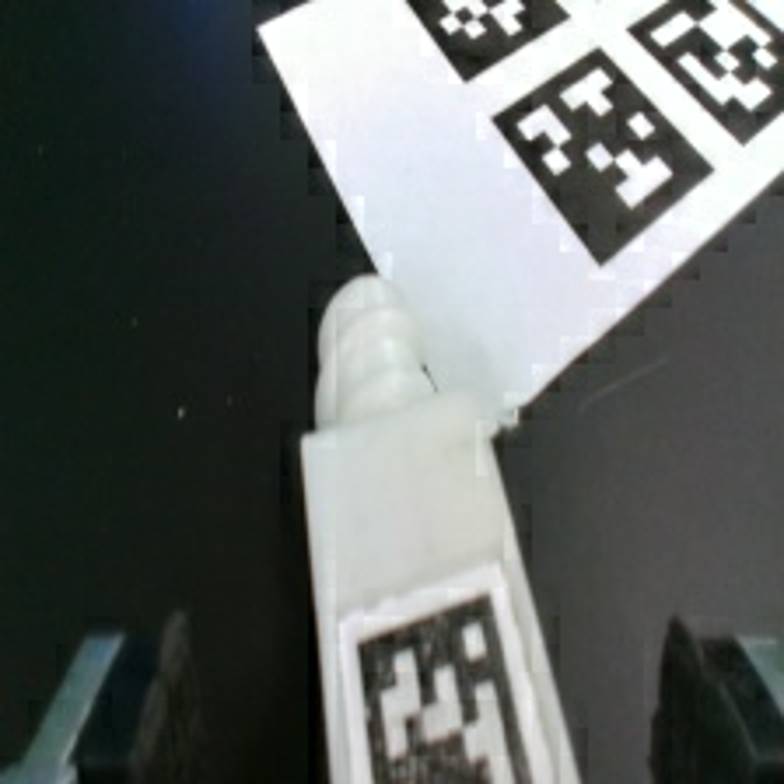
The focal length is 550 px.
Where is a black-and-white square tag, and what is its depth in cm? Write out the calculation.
Position in the image: (607, 159)
Endpoints: (546, 194), (650, 107)
Size in pixels = sqrt((650 - 546)^2 + (194 - 107)^2) = 136 px
Real size: about 4.4 cm
Depth = focal length * real size / size in pixels = 550 * 4.4 / 136 = 17.8 cm
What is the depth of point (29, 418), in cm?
13.3
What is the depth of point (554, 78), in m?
0.185
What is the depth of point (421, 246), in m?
0.155
